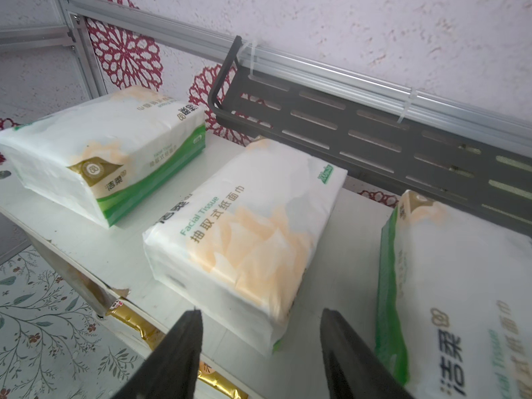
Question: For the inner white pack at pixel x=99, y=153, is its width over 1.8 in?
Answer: Yes

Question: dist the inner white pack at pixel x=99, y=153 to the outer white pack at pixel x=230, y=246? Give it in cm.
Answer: It's about 11.5 cm.

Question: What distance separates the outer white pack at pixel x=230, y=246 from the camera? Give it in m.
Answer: 0.117 m, roughly.

